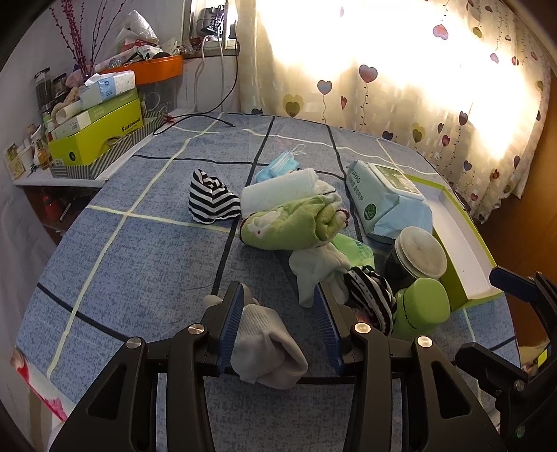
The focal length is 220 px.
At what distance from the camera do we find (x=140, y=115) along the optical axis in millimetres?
489

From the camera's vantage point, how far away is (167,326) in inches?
6.48

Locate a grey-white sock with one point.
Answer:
[267,345]

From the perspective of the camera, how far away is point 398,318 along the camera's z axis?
0.539 ft

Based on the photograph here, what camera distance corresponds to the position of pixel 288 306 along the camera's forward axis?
0.649ft

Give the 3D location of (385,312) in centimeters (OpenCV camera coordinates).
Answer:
(9.3, 7.4, 15.8)

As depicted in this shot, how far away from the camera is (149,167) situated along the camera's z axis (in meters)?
0.341

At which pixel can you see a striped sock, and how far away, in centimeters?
(372, 298), 16.1 centimeters

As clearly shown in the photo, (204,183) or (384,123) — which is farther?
(384,123)

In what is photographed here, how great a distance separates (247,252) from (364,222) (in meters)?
0.163

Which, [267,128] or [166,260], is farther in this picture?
[267,128]

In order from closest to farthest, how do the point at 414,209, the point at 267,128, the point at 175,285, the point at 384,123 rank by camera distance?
1. the point at 175,285
2. the point at 414,209
3. the point at 267,128
4. the point at 384,123

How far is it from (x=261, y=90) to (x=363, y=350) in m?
0.676

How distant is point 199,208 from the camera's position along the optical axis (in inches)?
9.87

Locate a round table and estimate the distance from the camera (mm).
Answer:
(138,250), 218 mm

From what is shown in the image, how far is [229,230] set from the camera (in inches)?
10.14

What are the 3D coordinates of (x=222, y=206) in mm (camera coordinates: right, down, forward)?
(-70, -24, 263)

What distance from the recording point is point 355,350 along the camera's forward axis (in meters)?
0.068

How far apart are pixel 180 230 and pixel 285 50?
59.4 centimetres

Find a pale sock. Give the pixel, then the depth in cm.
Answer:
(316,267), 17.9 cm

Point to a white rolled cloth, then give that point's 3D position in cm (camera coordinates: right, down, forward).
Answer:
[281,189], at (0.4, -4.4, 26.1)

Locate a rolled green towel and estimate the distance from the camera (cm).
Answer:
(292, 226), 17.5 cm

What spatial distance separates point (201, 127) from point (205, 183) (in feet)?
1.032
